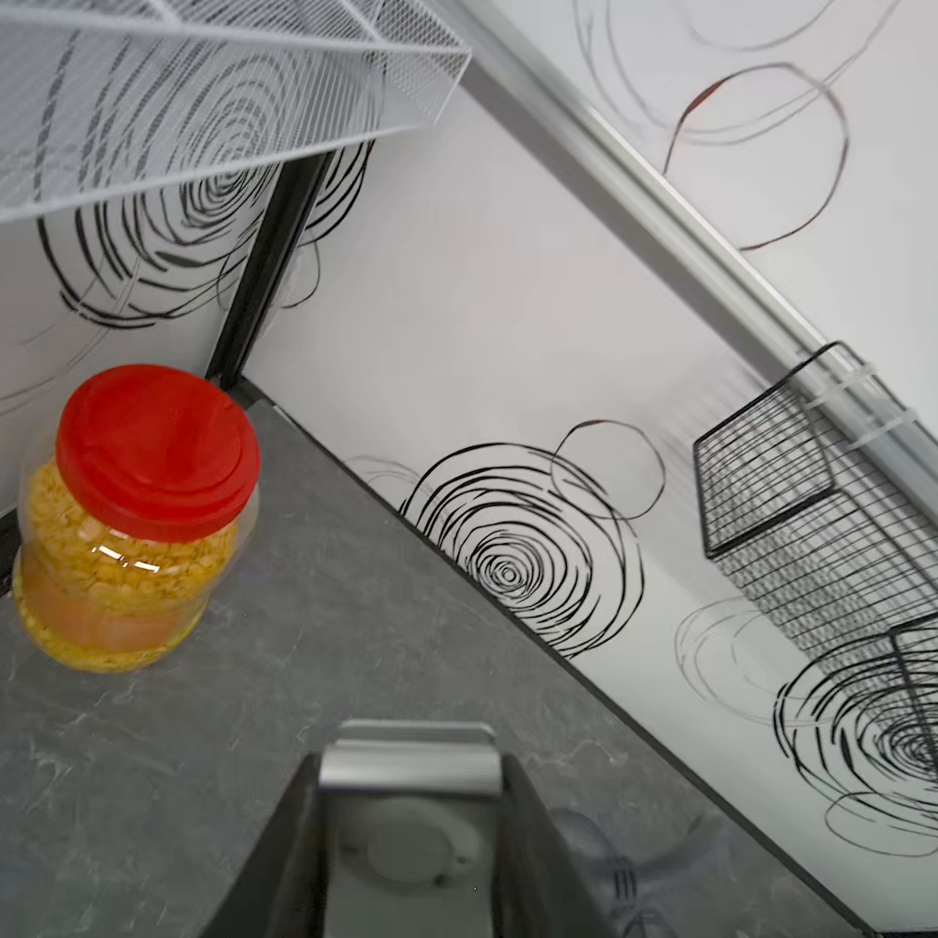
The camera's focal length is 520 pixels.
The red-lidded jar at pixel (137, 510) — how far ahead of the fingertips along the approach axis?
approx. 17.8 cm

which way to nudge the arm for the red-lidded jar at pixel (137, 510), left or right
left

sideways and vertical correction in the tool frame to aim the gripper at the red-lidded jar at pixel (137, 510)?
left: 14.4 cm and down: 5.3 cm

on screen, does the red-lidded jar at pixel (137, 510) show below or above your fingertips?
above

